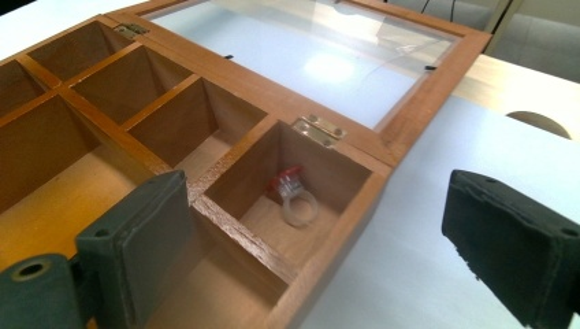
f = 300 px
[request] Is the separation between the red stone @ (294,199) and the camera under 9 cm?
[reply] No.
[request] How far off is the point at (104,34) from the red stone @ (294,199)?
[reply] 21 cm.
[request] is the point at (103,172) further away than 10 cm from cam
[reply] Yes.
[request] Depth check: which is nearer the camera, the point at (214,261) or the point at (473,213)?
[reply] The point at (473,213).
